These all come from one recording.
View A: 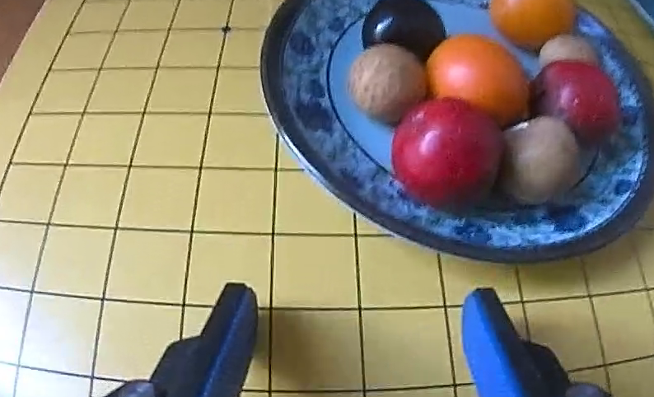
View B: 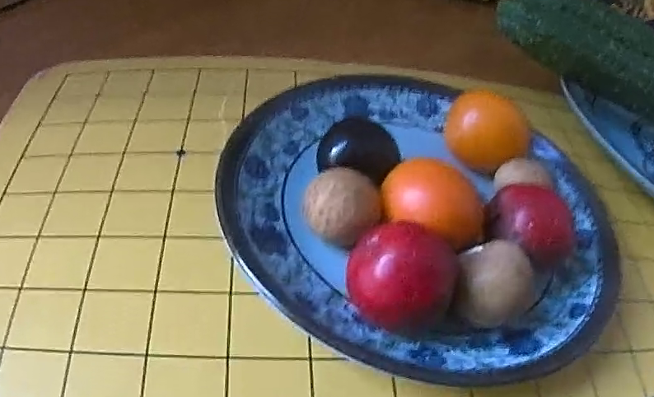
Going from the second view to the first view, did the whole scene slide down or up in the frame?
Up
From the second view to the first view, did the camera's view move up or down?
Down
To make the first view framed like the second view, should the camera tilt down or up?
Up
